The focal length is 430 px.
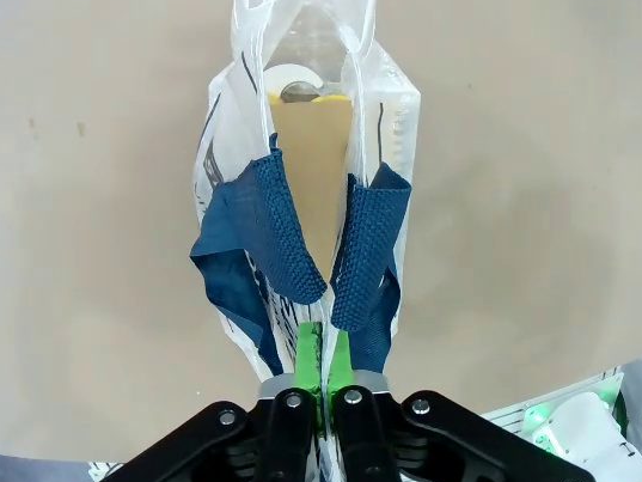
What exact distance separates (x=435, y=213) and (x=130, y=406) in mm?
404

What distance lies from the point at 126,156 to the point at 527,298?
444mm

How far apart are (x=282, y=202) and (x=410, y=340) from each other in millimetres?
369

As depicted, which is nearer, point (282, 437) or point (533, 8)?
point (282, 437)

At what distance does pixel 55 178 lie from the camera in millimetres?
363

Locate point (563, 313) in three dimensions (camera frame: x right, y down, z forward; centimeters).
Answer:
(29.2, 8.8, 45.9)

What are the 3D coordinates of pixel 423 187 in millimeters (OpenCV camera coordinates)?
(96, -51, 395)

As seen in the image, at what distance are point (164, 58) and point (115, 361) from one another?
1.043 feet

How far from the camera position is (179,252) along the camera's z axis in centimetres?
39.7

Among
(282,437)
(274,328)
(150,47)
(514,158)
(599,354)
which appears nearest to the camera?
(282,437)

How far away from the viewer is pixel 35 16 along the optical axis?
0.308 meters

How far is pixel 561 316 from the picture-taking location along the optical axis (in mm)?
461

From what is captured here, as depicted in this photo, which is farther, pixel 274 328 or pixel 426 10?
pixel 426 10

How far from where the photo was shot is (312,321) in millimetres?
135

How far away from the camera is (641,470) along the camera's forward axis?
0.490 meters

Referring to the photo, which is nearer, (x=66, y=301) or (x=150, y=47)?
(x=150, y=47)

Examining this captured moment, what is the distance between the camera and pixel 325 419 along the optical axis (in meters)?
0.114

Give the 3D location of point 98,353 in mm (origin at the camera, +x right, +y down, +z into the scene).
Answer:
(-248, 122, 424)

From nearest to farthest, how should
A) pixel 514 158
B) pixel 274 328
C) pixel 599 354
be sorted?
1. pixel 274 328
2. pixel 514 158
3. pixel 599 354

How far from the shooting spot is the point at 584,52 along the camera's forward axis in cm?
35.9

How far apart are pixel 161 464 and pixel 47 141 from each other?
1.236 ft

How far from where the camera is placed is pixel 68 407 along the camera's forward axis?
444 millimetres

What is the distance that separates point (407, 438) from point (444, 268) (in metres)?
0.341
